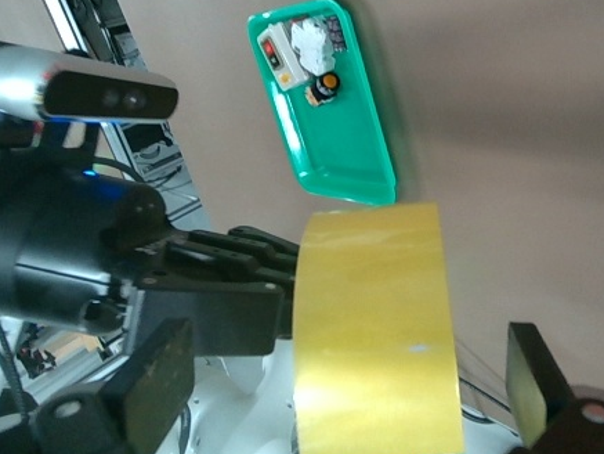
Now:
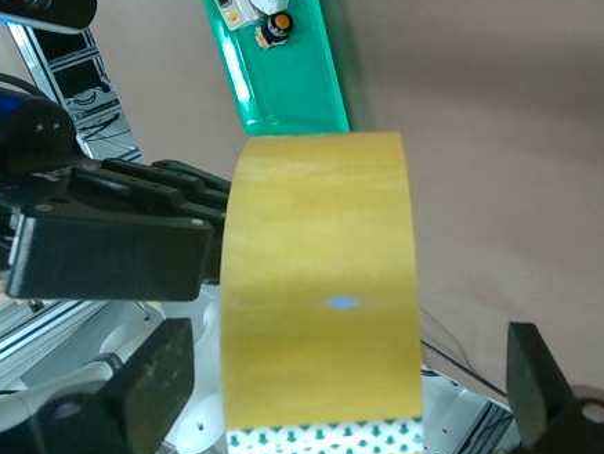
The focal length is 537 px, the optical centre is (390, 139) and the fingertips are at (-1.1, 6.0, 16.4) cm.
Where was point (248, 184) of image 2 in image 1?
[312, 256]
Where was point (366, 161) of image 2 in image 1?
[409, 232]
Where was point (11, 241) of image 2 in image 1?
[124, 308]
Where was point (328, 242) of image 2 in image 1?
[379, 305]
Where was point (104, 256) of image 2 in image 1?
[197, 319]
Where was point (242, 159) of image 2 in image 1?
[306, 234]
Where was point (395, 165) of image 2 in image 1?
[433, 235]
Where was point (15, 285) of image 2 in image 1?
[130, 346]
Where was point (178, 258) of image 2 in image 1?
[256, 318]
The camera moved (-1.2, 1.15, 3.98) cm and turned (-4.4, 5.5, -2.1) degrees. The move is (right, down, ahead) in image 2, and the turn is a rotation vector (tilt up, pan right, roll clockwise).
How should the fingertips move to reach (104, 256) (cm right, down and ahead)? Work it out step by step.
Same point in image 1: (197, 319)
Lens distortion: small, but the shift is too small to rely on once the turn is undone
Depth ≈ 15.9 cm
Right of the camera = (x - centre x) * depth / focal length = (104 - 390) * 15.9 / 537 = -8.5 cm
Down from the camera = (y - centre y) * depth / focal length = (256 - 139) * 15.9 / 537 = 3.5 cm
Offset = (right, down, depth) - fingertips = (-8.5, 3.5, 15.9) - (-1.1, 6.0, 16.4) = (-7.4, -2.5, -0.5) cm
Between the fingers? no
